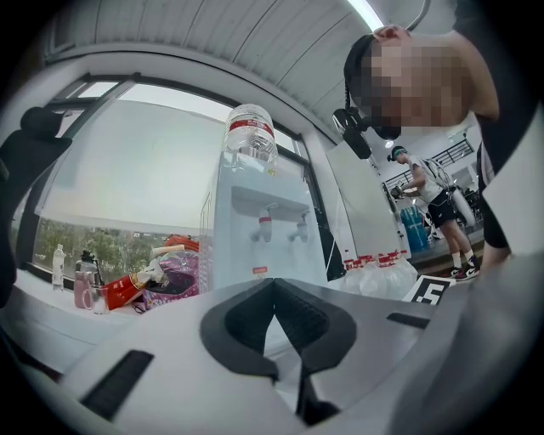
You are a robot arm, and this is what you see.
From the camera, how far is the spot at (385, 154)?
Around 425.9cm.
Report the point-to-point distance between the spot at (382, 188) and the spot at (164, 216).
The distance is about 178.1cm.
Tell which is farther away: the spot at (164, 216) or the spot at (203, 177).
That would be the spot at (203, 177).
